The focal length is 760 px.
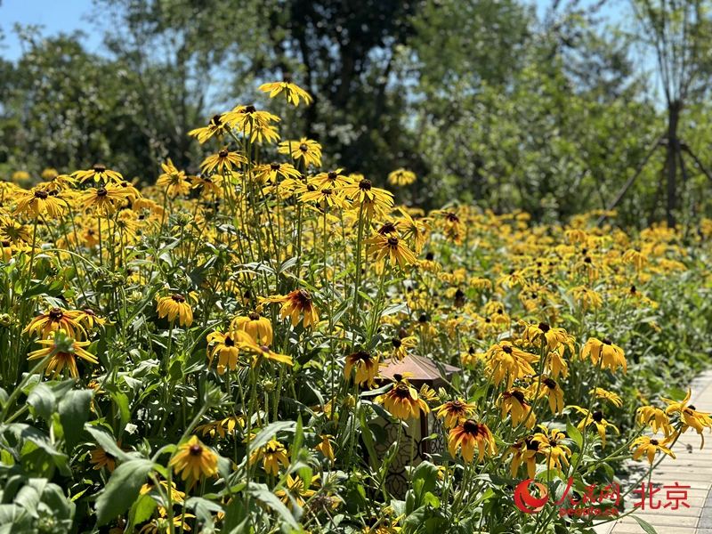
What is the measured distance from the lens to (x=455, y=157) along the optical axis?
14406 millimetres

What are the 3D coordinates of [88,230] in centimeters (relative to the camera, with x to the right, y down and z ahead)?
(-118, -16, 333)

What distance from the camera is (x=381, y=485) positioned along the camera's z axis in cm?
211

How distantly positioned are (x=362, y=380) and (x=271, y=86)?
110cm

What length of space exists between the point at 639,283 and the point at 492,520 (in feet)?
11.3

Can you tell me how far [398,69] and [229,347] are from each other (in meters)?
15.6

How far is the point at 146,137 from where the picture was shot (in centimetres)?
1694

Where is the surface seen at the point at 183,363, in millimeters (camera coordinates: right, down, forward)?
(-469, 263, 2064)

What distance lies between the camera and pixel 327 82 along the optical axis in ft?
61.5

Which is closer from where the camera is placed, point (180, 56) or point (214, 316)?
point (214, 316)

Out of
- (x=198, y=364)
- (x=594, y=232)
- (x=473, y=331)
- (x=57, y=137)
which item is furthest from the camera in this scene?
(x=57, y=137)

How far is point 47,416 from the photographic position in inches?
57.1

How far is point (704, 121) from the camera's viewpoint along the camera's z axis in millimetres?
11625

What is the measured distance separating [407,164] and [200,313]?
48.4ft

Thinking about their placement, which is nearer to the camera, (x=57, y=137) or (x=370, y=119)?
(x=57, y=137)

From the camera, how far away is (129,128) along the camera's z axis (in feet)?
56.2

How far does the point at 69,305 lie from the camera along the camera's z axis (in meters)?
2.48

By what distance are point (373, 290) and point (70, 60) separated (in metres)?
16.4

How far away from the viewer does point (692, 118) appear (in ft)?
42.1

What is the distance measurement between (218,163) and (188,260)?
374 mm

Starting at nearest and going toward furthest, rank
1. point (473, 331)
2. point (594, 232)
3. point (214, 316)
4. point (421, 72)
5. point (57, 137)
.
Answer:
point (214, 316)
point (473, 331)
point (594, 232)
point (57, 137)
point (421, 72)

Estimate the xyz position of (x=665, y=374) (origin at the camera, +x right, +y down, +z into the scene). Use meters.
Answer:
(1.74, 0.60, 4.25)

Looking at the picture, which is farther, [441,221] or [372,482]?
[441,221]
